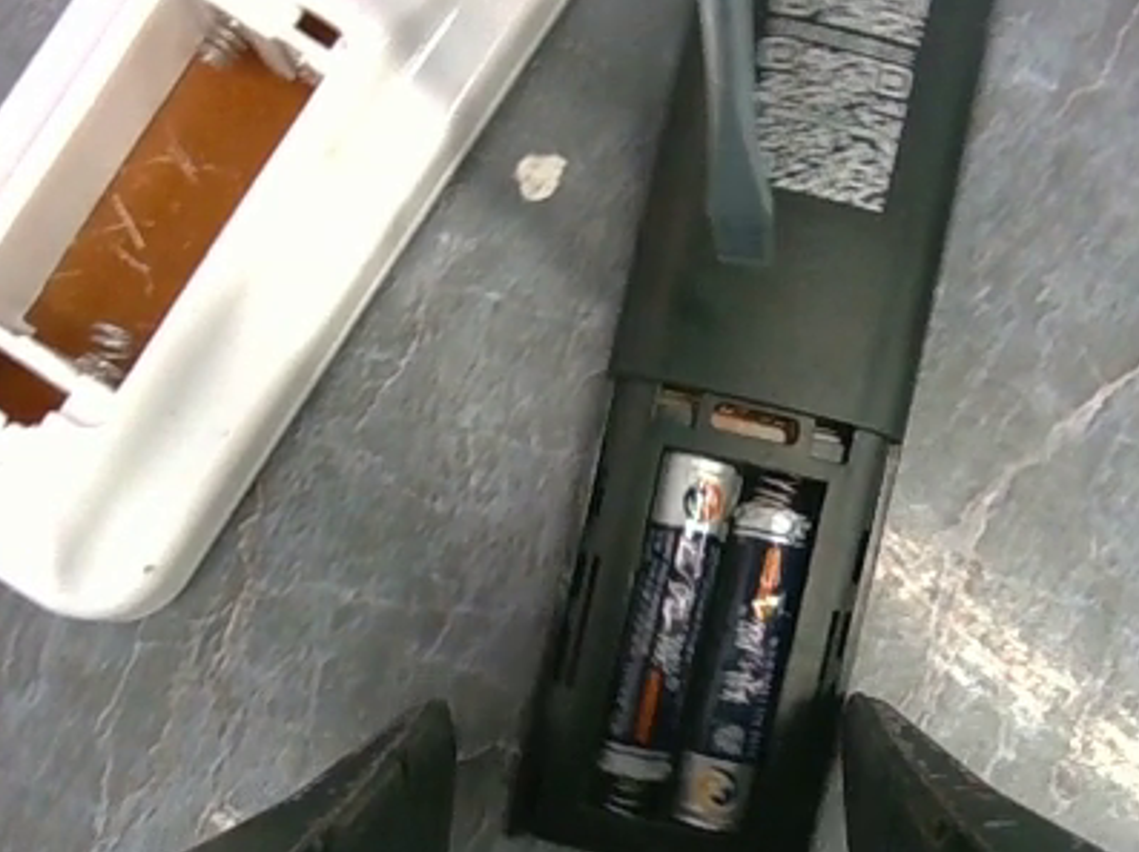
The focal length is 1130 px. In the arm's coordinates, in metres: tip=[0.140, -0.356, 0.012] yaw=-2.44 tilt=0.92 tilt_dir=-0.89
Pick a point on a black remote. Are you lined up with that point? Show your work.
Black remote: pixel (776, 273)
Where the gripper would land if lowered vertically: (645, 738)
Offset right in the picture ≈ 0.017 m
Offset up in the picture ≈ 0.059 m
Picture right, in the arm's axes = (cos(yaw), sin(yaw)) = (cos(-2.44), sin(-2.44)) = (-0.764, -0.645)
Picture up, in the arm's axes = (-sin(yaw), cos(yaw)) = (0.645, -0.764)
Move = offset right × picture right + offset up × picture up = 0.017 × (-0.764, -0.645) + 0.059 × (0.645, -0.764) = (0.025, -0.056) m
Target = tip + move = (0.140, -0.356) + (0.025, -0.056) = (0.165, -0.412) m
Length of the move = √(0.025² + (-0.056)²) = 0.061 m
Lined up (within 0.02 m)? 0.061 ≥ 0.02, so no
